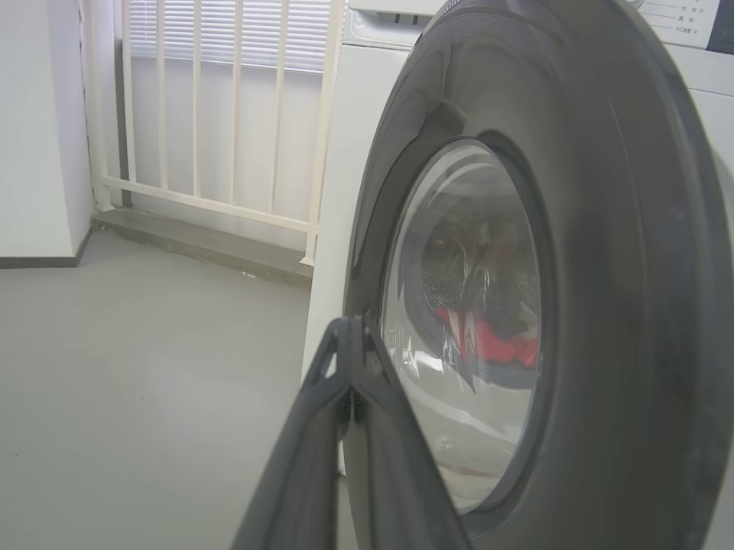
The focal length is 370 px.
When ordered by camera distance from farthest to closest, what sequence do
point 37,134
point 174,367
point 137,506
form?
point 37,134 → point 174,367 → point 137,506

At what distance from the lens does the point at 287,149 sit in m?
1.497

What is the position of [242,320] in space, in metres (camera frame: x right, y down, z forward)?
(-0.426, 0.158, 1.254)

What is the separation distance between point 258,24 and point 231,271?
0.960 metres

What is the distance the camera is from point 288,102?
4.689ft

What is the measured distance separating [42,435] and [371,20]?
0.942 metres

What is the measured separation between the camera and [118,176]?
5.674 ft

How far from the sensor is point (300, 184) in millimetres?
1543

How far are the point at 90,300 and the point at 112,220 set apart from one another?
67.7 centimetres

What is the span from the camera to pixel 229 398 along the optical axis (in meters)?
0.880

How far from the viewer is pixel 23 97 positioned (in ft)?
3.995

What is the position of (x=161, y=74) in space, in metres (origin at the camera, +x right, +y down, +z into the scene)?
(-0.836, -0.821, 1.489)

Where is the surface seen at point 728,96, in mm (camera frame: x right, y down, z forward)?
(374, -186, 384)

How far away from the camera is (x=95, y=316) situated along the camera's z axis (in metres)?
1.141

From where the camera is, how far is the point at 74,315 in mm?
1132

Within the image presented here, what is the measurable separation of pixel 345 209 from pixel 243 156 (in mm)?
1193

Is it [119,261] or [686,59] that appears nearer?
[686,59]

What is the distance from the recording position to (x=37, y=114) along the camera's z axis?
4.105ft

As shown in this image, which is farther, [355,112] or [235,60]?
[235,60]

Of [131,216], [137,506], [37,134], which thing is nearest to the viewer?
[137,506]

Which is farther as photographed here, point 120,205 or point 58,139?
point 120,205

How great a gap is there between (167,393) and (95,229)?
1.392 meters

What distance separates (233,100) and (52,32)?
622mm
